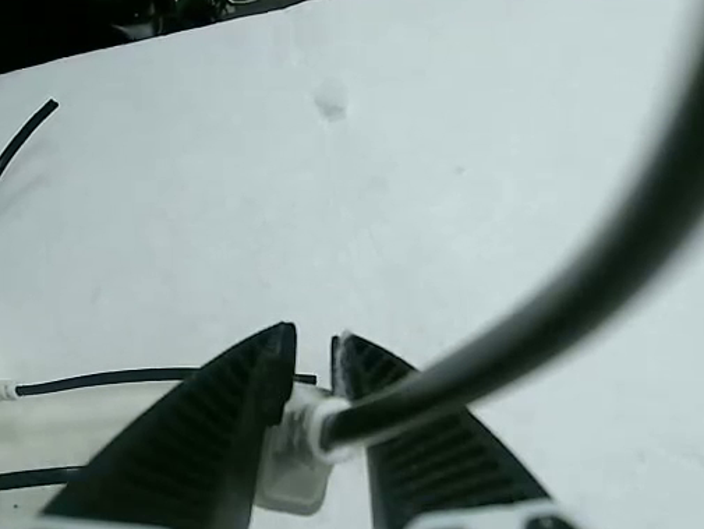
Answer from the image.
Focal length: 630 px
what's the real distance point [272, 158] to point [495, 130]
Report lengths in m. Straight line: 0.123 metres.
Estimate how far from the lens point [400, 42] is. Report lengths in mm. Around 390 millimetres.
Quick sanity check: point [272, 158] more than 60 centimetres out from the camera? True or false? false
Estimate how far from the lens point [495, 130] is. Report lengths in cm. The camera is 34.8 centimetres from point [495, 130].
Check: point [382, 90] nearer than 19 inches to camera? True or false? true
